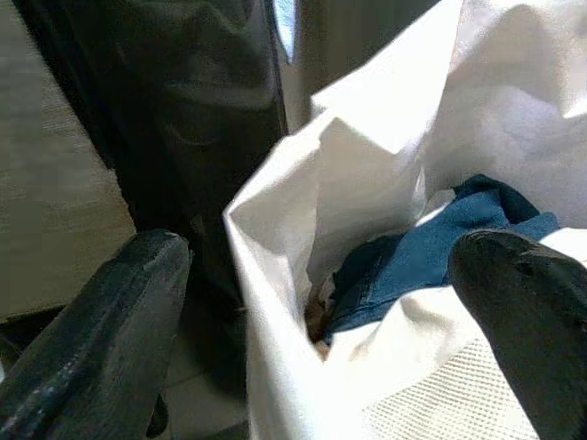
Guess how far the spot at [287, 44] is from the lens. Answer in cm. 27.2cm
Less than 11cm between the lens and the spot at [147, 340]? yes
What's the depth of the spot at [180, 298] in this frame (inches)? 3.8in
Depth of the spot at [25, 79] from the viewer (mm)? 197mm
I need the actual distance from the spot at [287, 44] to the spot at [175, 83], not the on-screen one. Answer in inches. 3.3in
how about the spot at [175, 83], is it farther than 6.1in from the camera yes
